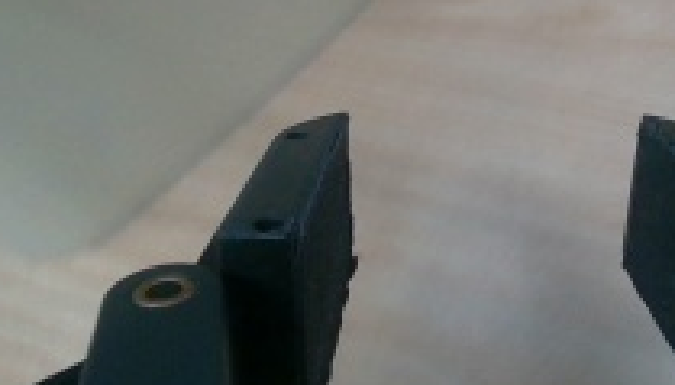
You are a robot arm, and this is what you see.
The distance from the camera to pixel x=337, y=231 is 0.095 m.
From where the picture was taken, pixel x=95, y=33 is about 0.147 m away.
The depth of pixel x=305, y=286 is 0.077 m.
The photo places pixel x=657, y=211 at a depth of 0.090 m.
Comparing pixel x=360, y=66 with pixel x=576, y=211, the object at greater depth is pixel x=360, y=66.
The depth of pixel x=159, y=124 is 0.176 m.
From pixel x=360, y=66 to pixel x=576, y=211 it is 0.075 m.
